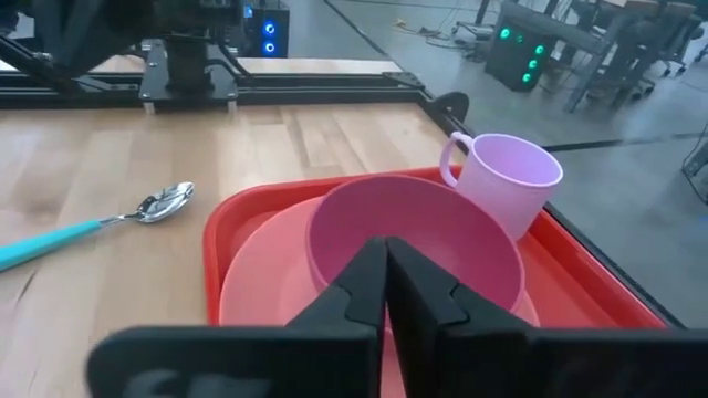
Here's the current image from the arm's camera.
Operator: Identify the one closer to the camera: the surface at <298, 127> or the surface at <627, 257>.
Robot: The surface at <298, 127> is in front.
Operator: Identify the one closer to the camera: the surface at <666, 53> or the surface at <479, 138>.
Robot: The surface at <479, 138> is in front.
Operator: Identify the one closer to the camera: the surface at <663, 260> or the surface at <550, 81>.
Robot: The surface at <663, 260> is in front.
